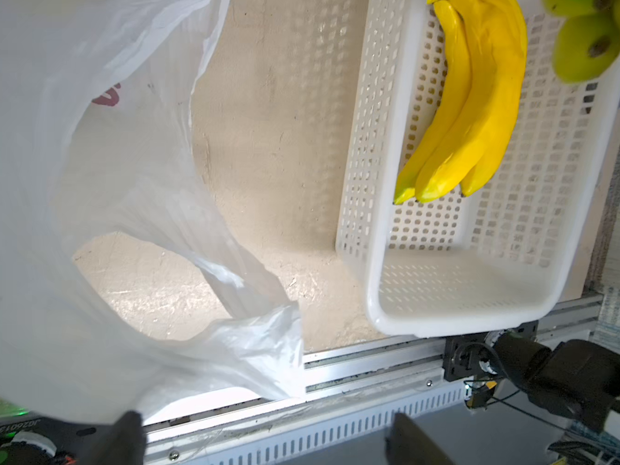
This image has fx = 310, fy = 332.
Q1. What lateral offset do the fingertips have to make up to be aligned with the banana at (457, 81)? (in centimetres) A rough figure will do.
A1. Looks like 19 centimetres to the right.

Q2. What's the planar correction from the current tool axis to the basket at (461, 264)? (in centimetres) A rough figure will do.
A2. Move 23 centimetres to the right and 9 centimetres down.

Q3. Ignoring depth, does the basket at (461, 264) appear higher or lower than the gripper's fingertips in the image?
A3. In the image, the basket at (461, 264) appears higher than the gripper's fingertips.

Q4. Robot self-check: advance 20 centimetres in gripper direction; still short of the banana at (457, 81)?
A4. yes

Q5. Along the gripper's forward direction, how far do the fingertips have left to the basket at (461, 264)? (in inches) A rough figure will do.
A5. Approx. 11 inches.

